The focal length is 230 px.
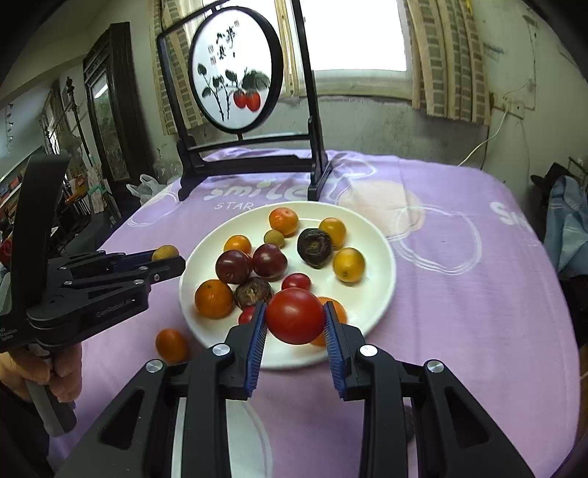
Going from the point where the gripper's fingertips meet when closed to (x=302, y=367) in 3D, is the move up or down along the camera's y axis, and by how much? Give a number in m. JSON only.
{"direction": "down", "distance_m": 0.074}

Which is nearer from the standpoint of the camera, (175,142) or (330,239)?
(330,239)

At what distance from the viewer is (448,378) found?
0.054m

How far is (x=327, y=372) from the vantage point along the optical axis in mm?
186

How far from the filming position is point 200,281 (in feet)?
0.891

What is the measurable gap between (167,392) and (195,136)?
144.1 cm

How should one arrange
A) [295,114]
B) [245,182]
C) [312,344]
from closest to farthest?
[312,344] < [245,182] < [295,114]

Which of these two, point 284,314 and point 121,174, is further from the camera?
point 121,174

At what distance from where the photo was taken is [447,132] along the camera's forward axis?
2.384ft

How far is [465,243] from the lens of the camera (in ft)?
0.847

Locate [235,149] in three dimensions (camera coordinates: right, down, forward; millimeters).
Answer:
(-195, -325, 663)

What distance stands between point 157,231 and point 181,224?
0.202 ft

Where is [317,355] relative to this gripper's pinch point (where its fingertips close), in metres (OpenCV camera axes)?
(0.016, 0.047, 0.038)

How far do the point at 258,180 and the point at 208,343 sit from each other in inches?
15.51

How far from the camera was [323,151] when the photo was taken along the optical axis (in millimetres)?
431

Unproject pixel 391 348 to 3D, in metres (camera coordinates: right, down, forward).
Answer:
(0.093, 0.095, 0.191)

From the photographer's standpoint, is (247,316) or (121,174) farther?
(121,174)

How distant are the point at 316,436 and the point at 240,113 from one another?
51.6cm

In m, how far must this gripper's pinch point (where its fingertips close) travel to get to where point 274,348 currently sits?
0.097

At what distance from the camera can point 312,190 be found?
39.8cm

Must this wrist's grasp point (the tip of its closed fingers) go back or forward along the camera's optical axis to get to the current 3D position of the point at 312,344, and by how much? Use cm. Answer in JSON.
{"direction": "forward", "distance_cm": 7.0}

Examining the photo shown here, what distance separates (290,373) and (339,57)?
3.655 ft

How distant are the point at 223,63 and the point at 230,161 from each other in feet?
0.779

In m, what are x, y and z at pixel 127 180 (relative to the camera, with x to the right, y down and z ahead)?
(-1.215, -0.506, 1.248)

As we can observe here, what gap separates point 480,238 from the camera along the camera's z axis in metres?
0.257

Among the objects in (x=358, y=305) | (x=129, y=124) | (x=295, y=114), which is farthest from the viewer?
(x=129, y=124)

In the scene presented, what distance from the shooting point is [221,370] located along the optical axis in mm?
69
